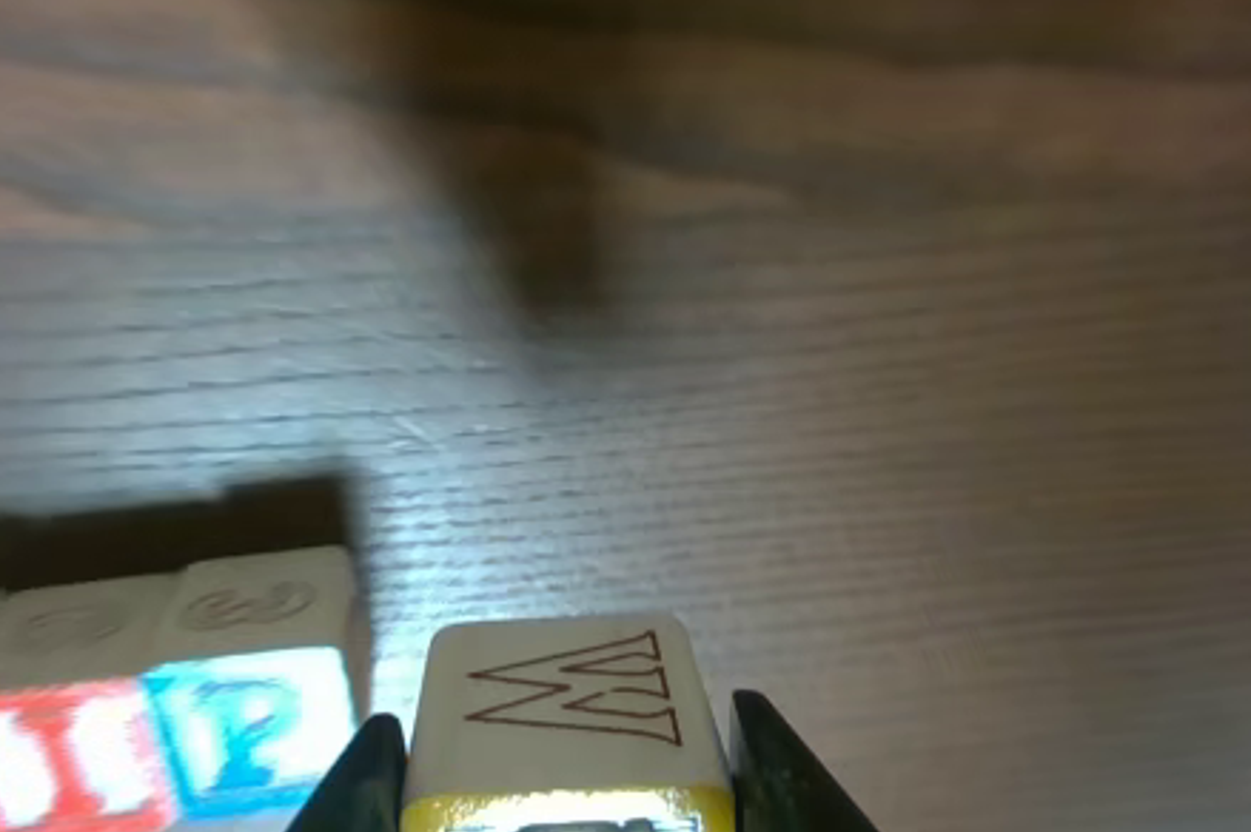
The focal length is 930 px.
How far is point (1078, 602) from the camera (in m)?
0.189
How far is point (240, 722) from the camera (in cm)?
14.0
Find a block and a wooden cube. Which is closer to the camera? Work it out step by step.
Block: pixel (568, 816), depth: about 8.0 cm
Wooden cube: pixel (44, 722), depth: about 13.5 cm
Depths: 8.0 < 13.5
Closer to the camera: block
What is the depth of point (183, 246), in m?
0.140
